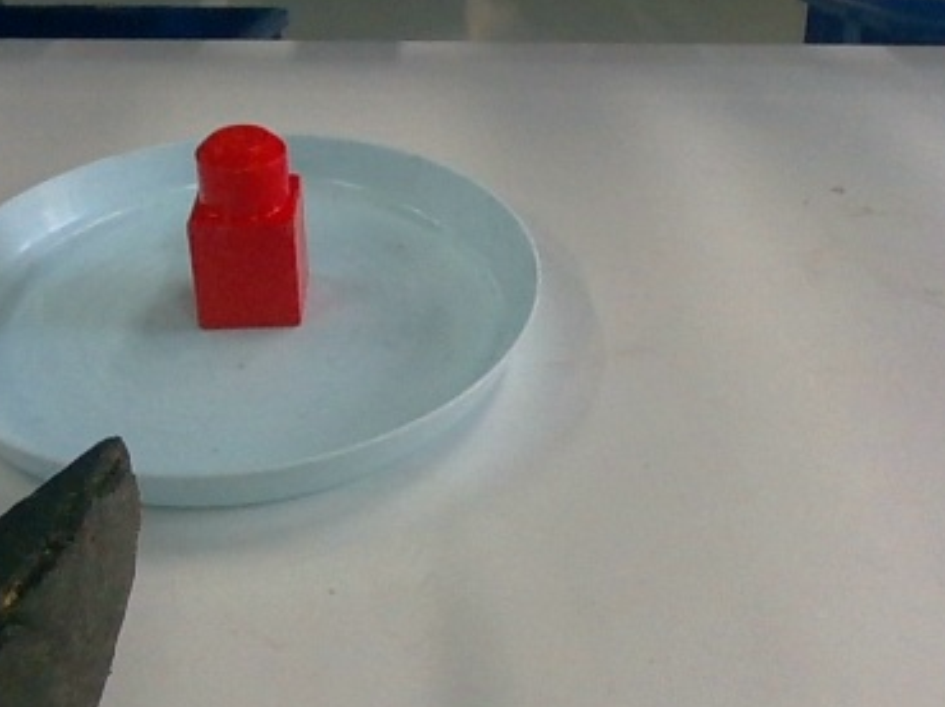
Query: Guess the length of the red block. Give it in millimeters. Return JSON.
Result: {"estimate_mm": 62}
Query: Please work out how wide the red block is. Give it in millimeters. Return JSON.
Result: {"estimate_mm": 32}
Query: depth of the red block
Give it in millimeters. Return JSON.
Result: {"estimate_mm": 304}
Query: Distance of the red block at pixel (251, 271) relative to the pale blue plate at pixel (57, 335), in millimeters? Return JSON.
Result: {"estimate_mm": 65}
